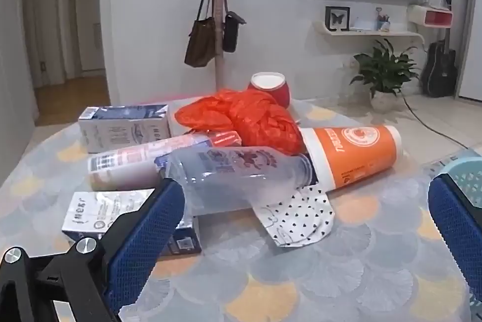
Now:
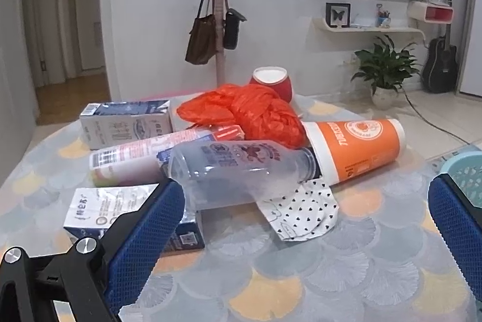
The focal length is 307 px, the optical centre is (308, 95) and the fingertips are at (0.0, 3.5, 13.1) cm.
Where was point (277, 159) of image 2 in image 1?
[273, 165]
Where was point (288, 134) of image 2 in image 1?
[285, 140]
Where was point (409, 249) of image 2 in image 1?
[404, 256]
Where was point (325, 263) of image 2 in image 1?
[320, 269]
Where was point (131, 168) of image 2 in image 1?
[128, 173]
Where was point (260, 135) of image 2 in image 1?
[258, 141]
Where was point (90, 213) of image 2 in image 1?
[88, 217]
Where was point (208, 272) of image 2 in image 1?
[204, 276]
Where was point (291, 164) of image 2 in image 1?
[287, 170]
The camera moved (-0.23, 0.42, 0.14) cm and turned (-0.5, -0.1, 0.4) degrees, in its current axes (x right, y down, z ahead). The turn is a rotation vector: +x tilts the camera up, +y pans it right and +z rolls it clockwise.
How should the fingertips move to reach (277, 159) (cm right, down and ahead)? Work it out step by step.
In image 1: (273, 165)
Lens distortion: small
Corrected for the turn = (273, 165) rotated by (0.5, 0.1, -0.4) degrees = (274, 162)
Shift in x = 274 - 277 = -3 px, too small to triangulate
Depth ≈ 28.1 cm
Right of the camera ≈ -2.9 cm
Down from the camera ≈ 6.0 cm
From the fingertips = (right, down, depth) - fingertips = (-2.9, 6.0, 28.1) - (0.0, 3.5, 13.1) = (-2.9, 2.5, 15.0) cm
Would the fingertips close on that exact spot? no
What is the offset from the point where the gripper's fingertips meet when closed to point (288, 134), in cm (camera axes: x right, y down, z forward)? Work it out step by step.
In image 1: (285, 140)
Lens distortion: small
Corrected for the turn = (285, 140) rotated by (0.5, 0.1, -0.4) degrees = (286, 137)
Shift in y = 137 - 134 = 3 px, too small to triangulate
Depth ≈ 33.4 cm
Right of the camera = (x - centre x) · depth / focal length = (288 - 308) · 33.4 / 307 = -2.2 cm
Down from the camera = (y - centre y) · depth / focal length = (134 - 95) · 33.4 / 307 = 4.2 cm
From the fingertips = (right, down, depth) - fingertips = (-2.2, 4.2, 33.4) - (0.0, 3.5, 13.1) = (-2.2, 0.7, 20.3) cm
Would the fingertips close on that exact spot? no
